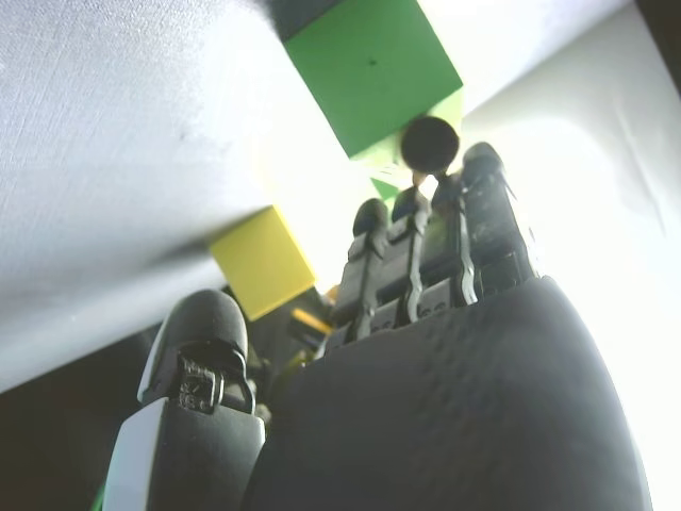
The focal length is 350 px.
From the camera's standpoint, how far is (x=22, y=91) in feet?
0.37

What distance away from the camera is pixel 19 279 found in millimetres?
236

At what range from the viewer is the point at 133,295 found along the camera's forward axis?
0.45 meters

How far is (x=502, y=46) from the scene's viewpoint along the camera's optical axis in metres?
0.35

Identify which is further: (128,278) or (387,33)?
(128,278)

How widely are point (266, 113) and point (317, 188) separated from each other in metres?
0.25

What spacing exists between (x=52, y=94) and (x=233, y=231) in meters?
0.31

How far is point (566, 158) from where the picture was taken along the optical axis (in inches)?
22.01

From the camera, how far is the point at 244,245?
1.411ft

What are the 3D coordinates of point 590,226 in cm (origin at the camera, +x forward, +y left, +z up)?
(58.1, -37.5, 7.6)

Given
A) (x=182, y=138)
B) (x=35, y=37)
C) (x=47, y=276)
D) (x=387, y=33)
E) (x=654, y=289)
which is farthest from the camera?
(x=654, y=289)

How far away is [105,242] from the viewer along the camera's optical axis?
25.9cm

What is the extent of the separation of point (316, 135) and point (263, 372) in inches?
28.86

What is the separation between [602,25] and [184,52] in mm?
599

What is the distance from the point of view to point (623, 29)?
0.48 m

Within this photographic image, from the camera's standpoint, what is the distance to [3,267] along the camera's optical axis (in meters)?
0.21

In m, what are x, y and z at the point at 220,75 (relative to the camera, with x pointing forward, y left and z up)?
(0.158, 0.065, 0.089)

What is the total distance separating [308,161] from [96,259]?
199 mm

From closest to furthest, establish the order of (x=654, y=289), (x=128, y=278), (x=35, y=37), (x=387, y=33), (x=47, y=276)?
1. (x=35, y=37)
2. (x=387, y=33)
3. (x=47, y=276)
4. (x=128, y=278)
5. (x=654, y=289)

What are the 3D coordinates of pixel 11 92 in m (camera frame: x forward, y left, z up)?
(0.111, 0.116, 0.059)

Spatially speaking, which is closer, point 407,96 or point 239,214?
point 407,96

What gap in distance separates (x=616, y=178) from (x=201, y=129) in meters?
0.60

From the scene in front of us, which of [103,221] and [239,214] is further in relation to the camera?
[239,214]
